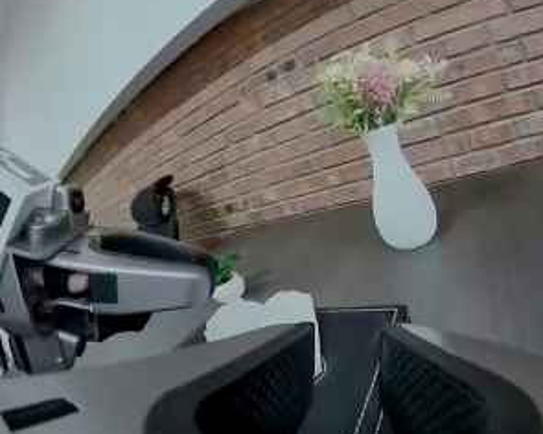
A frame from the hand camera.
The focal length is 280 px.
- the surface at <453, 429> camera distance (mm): 57
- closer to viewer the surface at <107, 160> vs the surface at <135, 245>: surface at <135, 245>
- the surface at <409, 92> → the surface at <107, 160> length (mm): 1666
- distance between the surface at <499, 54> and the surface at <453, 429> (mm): 723
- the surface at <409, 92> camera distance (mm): 338
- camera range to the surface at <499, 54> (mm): 422
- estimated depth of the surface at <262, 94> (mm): 825
